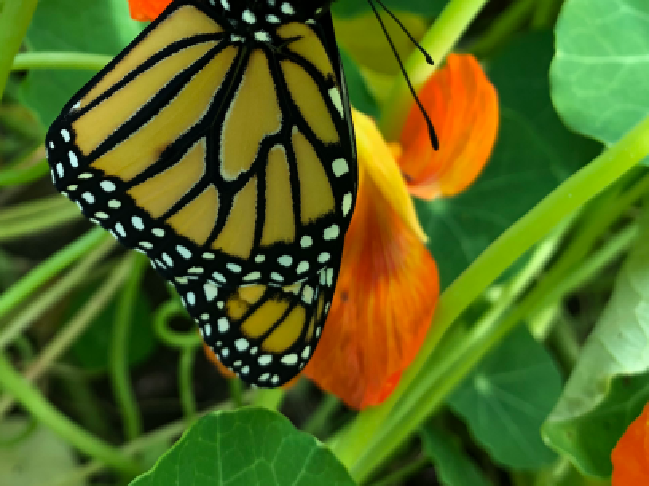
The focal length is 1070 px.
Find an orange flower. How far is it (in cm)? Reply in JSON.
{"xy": [397, 238], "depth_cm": 14.7}
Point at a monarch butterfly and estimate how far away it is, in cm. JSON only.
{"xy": [228, 141], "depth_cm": 14.9}
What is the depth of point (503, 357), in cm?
20.0
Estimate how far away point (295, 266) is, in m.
0.149
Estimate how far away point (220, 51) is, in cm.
14.7
